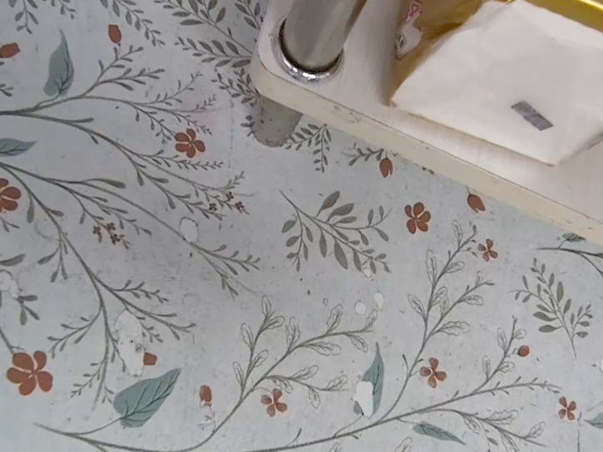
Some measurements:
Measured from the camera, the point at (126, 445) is 9.1 in away.
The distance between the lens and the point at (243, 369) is 10.1 in.
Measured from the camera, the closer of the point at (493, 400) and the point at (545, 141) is the point at (545, 141).
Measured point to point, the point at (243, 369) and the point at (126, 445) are 2.4 in apart.
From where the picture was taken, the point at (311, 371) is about 10.4 in away.
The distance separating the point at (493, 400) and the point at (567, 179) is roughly 4.4 in.
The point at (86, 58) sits 11.1 in from the camera.
